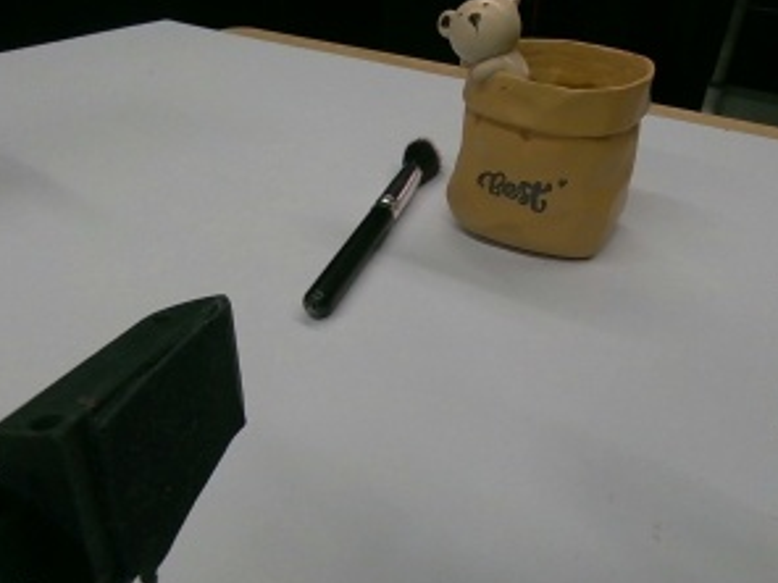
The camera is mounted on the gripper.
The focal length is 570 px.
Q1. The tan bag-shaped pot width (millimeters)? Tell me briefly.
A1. The tan bag-shaped pot measures 73 millimeters across.

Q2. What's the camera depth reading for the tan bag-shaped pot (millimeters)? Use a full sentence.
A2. The tan bag-shaped pot is at a depth of 235 millimeters.

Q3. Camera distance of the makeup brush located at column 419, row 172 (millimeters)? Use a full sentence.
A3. Along the camera's viewing axis, the makeup brush located at column 419, row 172 is 305 millimeters out.

